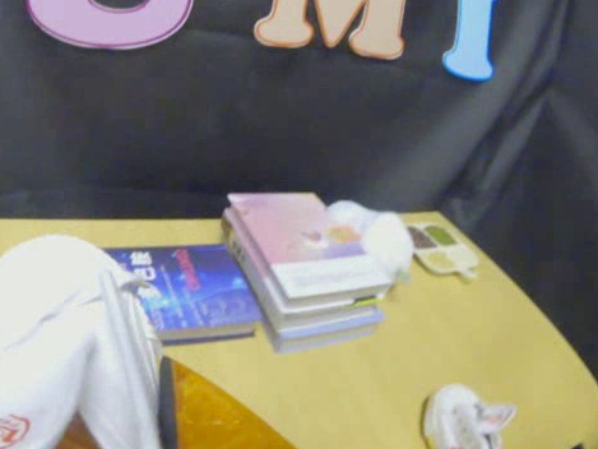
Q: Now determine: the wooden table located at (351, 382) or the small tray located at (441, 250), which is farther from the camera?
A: The small tray.
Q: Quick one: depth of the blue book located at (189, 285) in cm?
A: 49.6cm.
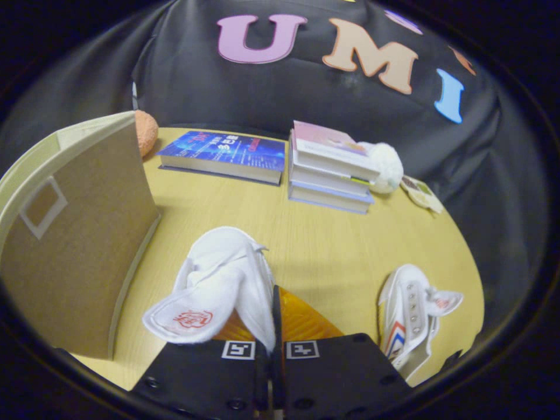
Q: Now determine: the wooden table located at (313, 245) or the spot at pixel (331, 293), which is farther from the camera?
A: The wooden table located at (313, 245).
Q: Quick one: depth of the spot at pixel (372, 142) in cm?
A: 62.8cm.
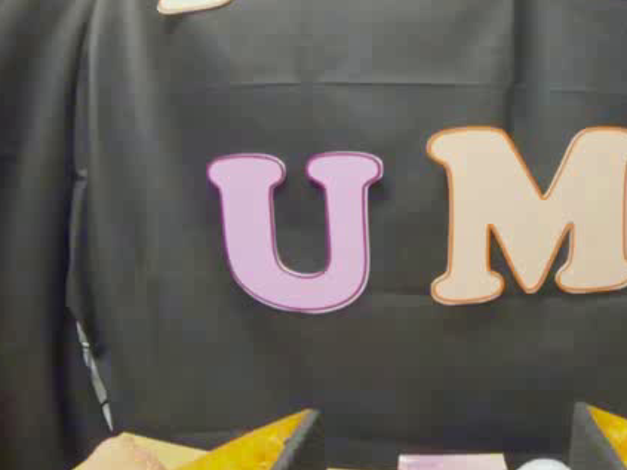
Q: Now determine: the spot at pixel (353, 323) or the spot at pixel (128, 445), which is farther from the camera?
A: The spot at pixel (353, 323).
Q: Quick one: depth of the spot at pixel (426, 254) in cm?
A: 77.6cm.
